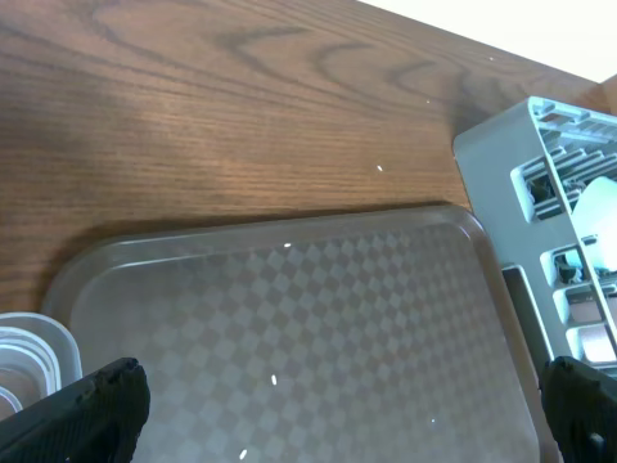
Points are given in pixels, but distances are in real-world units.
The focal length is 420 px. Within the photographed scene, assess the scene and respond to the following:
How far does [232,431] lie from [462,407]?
0.713 ft

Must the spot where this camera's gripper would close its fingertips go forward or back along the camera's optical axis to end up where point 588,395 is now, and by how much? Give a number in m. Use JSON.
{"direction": "back", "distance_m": 0.020}

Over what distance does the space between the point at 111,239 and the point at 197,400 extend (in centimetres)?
11.3

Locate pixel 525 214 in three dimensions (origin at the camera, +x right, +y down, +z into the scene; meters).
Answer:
(0.231, -0.019, 0.427)

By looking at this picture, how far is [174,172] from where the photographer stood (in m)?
0.308

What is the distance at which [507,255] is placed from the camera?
1.457ft

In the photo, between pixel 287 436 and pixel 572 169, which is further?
pixel 572 169

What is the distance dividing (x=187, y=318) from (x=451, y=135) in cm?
39.0

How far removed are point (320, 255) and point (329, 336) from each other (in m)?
0.066

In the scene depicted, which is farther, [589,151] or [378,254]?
[589,151]

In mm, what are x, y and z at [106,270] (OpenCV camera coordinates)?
(-121, 24, 261)

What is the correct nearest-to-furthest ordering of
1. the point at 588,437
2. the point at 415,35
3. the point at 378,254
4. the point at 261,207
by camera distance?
the point at 588,437, the point at 261,207, the point at 378,254, the point at 415,35

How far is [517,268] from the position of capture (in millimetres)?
435

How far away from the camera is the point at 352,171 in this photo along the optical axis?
0.400 meters

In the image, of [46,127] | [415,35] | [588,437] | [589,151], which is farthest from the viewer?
[589,151]

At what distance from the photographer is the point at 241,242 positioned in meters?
0.312

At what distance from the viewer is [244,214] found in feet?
1.070

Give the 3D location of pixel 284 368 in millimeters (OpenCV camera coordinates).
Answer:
(-16, 97, 298)

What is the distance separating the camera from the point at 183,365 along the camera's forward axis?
26.5cm

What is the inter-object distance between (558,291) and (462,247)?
0.105 m

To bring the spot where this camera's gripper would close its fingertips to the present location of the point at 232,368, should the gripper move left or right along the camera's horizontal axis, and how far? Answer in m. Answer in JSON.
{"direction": "left", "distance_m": 0.057}

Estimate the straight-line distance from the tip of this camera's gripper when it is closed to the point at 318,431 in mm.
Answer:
227

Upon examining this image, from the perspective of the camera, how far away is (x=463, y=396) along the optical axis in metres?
0.375

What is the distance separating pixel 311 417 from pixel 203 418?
77mm

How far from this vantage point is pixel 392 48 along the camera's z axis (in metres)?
0.504

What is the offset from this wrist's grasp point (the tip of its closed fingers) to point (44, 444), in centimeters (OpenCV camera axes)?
(-5.0, 0.1, -2.4)

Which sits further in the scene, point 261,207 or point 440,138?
point 440,138
